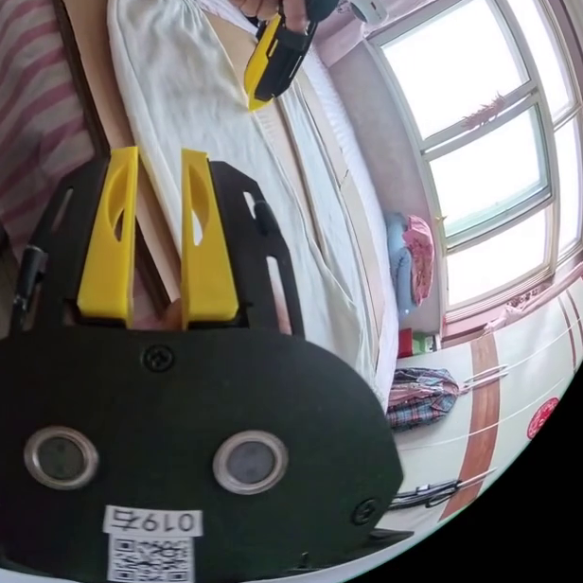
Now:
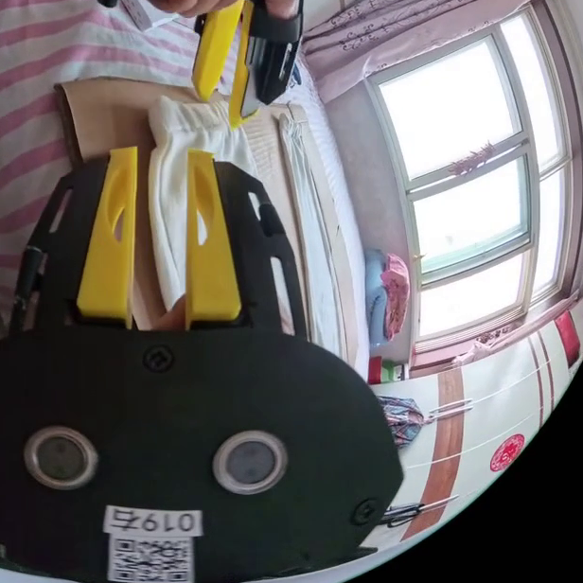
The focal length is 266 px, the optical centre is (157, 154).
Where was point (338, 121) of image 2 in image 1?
[343, 84]
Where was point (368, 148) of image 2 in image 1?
[377, 108]
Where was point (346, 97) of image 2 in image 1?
[349, 58]
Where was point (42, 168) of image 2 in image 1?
[31, 12]
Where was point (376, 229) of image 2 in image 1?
[394, 191]
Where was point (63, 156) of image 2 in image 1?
[47, 3]
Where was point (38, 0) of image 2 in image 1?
out of view
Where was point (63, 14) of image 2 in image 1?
out of view
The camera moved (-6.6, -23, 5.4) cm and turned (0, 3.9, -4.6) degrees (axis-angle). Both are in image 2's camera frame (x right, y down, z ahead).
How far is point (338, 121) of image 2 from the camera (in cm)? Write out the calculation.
Match in image 1: (343, 84)
Lens distortion: too large to triangulate
Depth by eye ≈ 243.8 cm
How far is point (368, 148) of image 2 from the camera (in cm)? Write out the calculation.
Match in image 1: (377, 108)
Lens distortion: too large to triangulate
Depth by eye ≈ 230.7 cm
